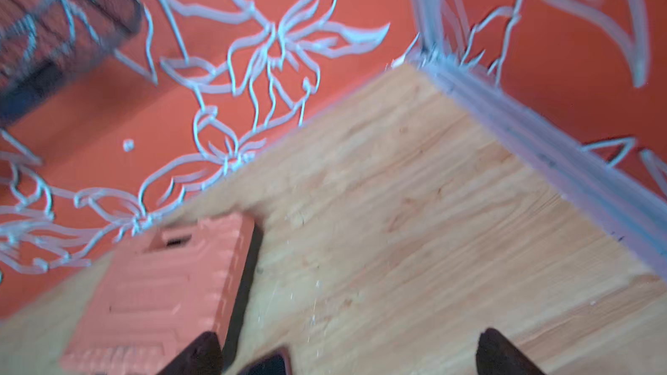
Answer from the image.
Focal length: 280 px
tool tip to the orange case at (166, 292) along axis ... 209 mm
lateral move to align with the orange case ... 244 mm left
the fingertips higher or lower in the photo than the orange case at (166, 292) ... lower
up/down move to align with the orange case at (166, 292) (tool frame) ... 198 mm down
